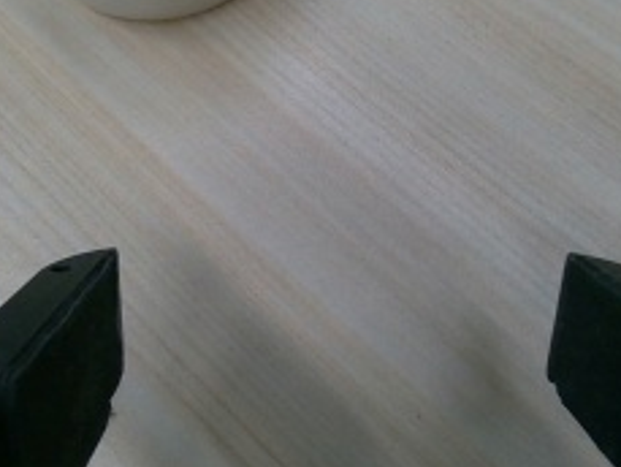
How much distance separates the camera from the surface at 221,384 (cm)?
roughly 12.0 centimetres
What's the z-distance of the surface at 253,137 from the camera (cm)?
roughly 13.3 centimetres
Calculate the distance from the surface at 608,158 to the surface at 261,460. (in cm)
roughly 9.7 centimetres
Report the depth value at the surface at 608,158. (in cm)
roughly 13.1 centimetres
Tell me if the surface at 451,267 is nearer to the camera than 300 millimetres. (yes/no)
yes
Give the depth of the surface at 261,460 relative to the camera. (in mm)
roughly 116 millimetres
